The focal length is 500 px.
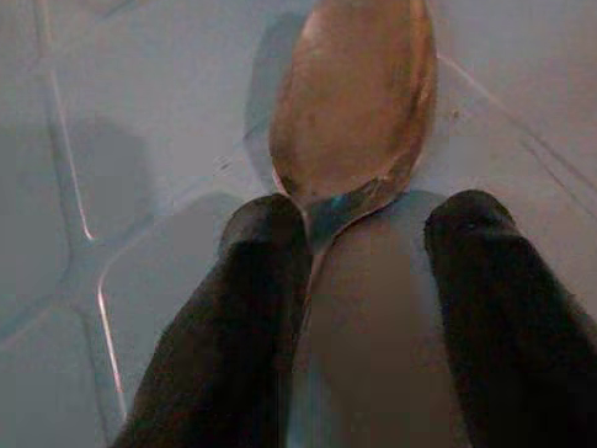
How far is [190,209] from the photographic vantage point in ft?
0.385

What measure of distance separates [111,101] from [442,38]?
0.099m

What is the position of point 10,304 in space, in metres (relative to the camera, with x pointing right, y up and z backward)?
(-0.068, -0.019, -0.124)

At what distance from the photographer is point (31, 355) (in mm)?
114

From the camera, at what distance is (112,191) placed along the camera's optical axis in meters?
0.131

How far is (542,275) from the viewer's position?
7.9 centimetres

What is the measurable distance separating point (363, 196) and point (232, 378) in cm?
6.1

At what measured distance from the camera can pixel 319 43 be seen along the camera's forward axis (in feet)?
0.416

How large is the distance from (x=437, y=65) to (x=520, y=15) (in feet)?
0.074

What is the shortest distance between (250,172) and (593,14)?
8.6 centimetres

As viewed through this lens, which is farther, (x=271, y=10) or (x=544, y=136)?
(x=271, y=10)

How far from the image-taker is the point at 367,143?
11.5cm

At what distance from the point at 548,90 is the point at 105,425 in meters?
0.113

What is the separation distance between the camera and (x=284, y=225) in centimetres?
10.2

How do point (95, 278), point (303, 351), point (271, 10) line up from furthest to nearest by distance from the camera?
point (271, 10) > point (95, 278) > point (303, 351)

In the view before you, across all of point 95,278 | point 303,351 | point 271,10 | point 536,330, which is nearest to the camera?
point 536,330

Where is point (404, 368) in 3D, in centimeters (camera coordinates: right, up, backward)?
(1.8, -2.5, -8.7)

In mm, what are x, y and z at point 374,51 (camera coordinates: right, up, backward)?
(19, 43, -120)

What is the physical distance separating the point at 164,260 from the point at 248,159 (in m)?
0.029

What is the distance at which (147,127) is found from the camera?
5.49 inches

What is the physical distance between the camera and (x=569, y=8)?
0.108 m

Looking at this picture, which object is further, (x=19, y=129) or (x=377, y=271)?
(x=19, y=129)

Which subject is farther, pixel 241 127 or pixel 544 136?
pixel 241 127
